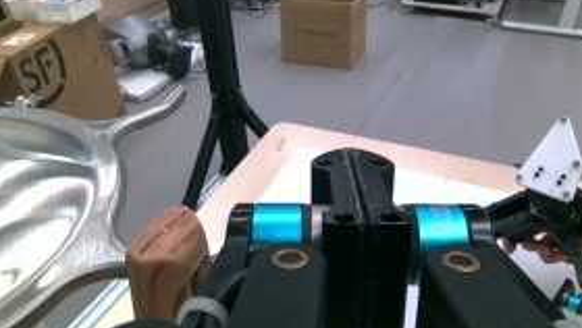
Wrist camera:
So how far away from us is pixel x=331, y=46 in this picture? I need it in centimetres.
around 242.1 centimetres

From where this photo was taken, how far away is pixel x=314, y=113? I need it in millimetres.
around 2106 millimetres

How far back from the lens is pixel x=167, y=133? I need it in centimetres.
around 206.5 centimetres

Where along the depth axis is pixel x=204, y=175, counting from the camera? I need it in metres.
around 1.601 metres

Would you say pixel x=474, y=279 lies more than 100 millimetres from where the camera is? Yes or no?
no

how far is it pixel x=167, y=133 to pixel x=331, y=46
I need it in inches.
around 38.8 inches

